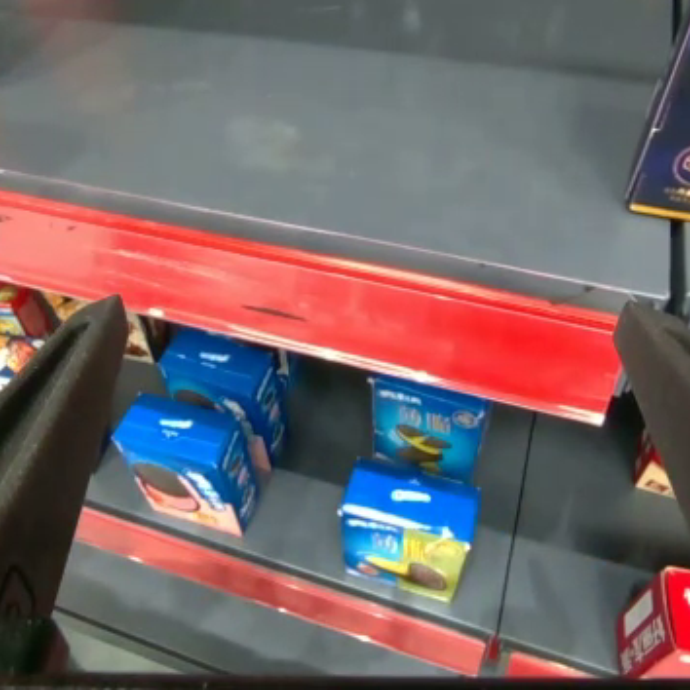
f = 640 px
The dark-blue box located at (408, 511) has a depth from the camera of 0.494 m.
The physical width of the dark-blue box located at (408, 511) comes out to 0.104 m.
